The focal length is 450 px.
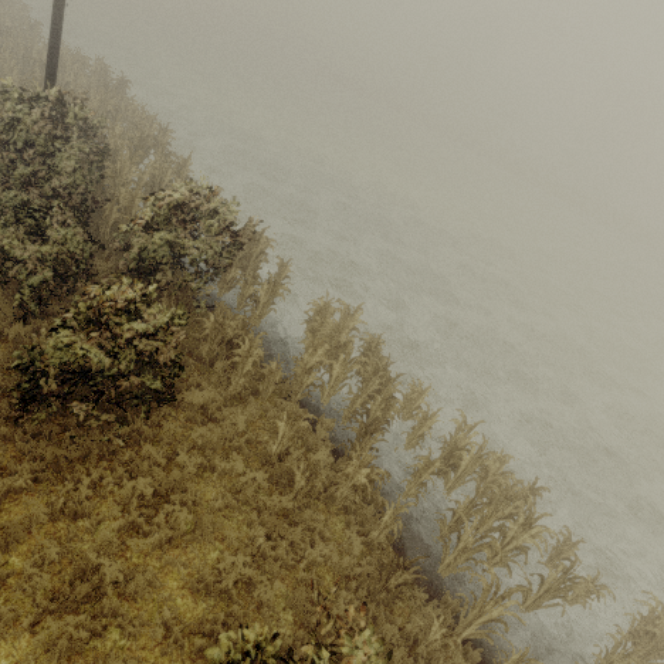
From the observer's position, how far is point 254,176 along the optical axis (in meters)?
23.0

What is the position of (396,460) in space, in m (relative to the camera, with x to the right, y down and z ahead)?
(1.56, 3.05, 11.32)

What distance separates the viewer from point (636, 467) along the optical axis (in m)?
15.4

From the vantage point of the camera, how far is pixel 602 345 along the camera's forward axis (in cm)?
2298

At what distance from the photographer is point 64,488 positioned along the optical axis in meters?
7.31

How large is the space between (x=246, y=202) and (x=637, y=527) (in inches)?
712

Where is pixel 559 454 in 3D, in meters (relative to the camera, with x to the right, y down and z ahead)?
(6.92, 3.66, 14.24)

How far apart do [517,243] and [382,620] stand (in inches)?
1186

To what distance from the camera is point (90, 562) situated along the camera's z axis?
6627 mm

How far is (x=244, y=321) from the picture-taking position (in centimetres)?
1149

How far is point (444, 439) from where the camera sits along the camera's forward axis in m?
11.5

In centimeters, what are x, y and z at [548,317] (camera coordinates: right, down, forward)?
(1100, -85, 2320)

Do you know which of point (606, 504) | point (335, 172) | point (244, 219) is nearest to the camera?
point (606, 504)

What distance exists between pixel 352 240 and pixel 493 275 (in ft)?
28.8

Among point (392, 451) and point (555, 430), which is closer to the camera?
point (392, 451)

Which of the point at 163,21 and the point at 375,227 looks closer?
the point at 375,227

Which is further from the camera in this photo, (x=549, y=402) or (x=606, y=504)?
(x=549, y=402)

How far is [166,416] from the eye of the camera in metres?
9.59

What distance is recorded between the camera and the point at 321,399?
38.1ft

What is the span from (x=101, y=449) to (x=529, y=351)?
16.6 meters

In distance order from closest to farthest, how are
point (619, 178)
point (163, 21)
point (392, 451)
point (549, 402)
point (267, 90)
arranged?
point (392, 451)
point (549, 402)
point (267, 90)
point (163, 21)
point (619, 178)
